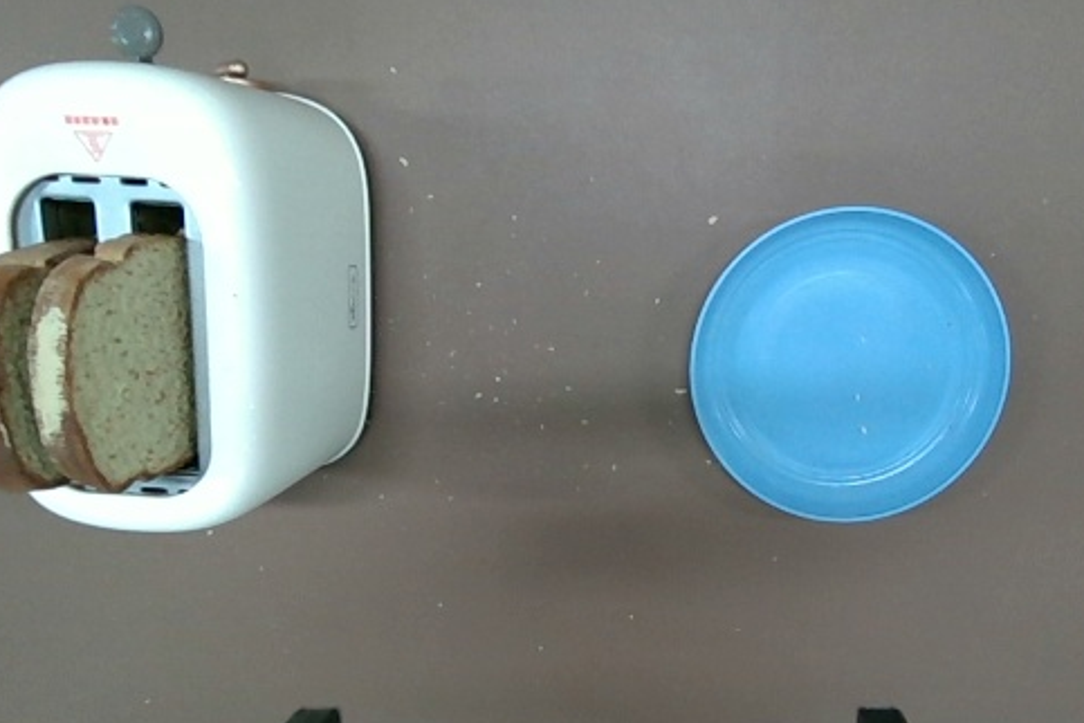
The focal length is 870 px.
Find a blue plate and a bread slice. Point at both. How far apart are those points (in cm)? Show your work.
Blue plate: at (853, 335), depth ≈ 55.2 cm
Bread slice: at (108, 353), depth ≈ 36.0 cm
Offset in the image plane ≈ 35.4 cm
Depth offset = 55.2 - 36.0 = 19.2 cm
Total distance = sqrt(offset in the image plane^2 + depth offset^2) = sqrt(35.4^2 + 19.2^2) = 40.3 cm
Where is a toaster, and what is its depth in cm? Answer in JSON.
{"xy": [95, 149], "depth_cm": 38.4}
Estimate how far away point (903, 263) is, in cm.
53.9
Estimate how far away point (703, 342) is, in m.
0.54
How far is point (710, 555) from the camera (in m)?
0.59
